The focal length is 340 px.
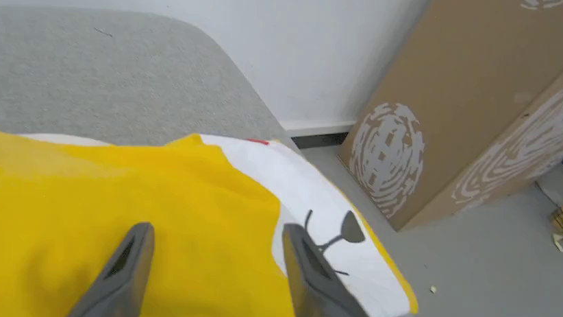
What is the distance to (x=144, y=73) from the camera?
0.28m

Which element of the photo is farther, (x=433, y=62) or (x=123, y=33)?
(x=433, y=62)

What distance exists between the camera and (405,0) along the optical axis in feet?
2.28

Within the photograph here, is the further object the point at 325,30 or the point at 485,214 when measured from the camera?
the point at 485,214

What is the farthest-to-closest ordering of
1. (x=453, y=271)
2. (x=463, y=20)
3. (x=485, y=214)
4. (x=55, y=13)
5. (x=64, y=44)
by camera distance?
(x=485, y=214)
(x=453, y=271)
(x=463, y=20)
(x=55, y=13)
(x=64, y=44)

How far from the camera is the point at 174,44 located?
35.1 cm

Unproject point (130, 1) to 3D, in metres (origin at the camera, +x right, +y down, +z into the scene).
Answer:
(-0.208, -0.219, 0.456)

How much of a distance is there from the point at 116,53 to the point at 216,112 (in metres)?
0.11

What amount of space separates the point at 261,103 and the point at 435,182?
46.5 centimetres

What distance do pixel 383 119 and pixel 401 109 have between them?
0.04 m

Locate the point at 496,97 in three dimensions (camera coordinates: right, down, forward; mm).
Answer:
(324, -91, 584)

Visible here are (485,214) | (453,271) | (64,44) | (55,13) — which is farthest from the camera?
(485,214)

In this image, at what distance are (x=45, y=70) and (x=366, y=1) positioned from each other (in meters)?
0.57

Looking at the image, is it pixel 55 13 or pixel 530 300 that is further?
pixel 530 300

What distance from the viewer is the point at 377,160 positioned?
2.513 feet

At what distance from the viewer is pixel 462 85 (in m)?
0.62

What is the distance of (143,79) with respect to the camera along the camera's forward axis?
271 millimetres

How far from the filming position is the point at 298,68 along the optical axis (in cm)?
68.6

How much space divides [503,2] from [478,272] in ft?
1.61

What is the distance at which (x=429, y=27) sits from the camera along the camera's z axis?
2.160 feet

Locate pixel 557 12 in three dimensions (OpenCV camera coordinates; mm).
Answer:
(362, -192, 517)

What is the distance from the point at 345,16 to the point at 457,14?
0.576 feet

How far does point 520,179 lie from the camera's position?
86.7 cm
